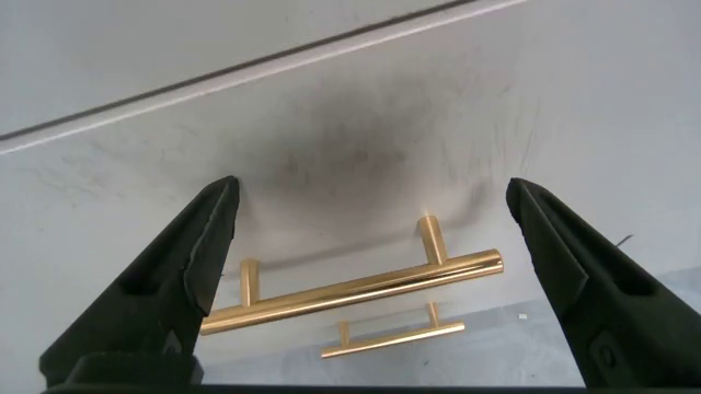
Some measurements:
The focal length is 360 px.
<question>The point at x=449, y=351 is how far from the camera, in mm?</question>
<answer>576</answer>
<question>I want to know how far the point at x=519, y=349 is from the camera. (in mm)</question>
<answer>554</answer>
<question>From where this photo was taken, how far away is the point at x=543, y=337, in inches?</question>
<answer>21.8</answer>
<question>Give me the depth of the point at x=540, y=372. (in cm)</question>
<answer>53.2</answer>
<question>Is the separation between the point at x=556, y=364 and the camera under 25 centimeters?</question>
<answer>No</answer>
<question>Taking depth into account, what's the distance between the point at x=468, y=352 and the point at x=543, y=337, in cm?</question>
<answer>11.8</answer>
